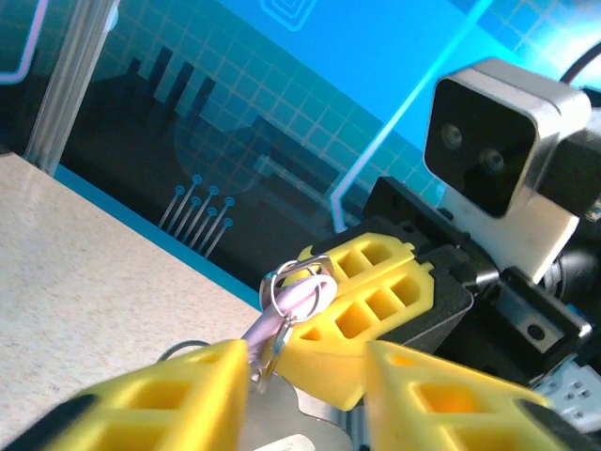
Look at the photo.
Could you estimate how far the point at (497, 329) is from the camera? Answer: It's roughly 14.5 centimeters from the lens.
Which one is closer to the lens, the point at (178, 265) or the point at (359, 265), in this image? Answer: It's the point at (359, 265).
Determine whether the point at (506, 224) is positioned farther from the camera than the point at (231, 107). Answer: no
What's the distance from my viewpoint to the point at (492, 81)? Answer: 11.7 centimeters or so.
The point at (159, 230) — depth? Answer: It's roughly 73.2 centimeters from the lens.
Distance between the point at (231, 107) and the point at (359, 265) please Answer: About 55.7 centimeters, straight-line.
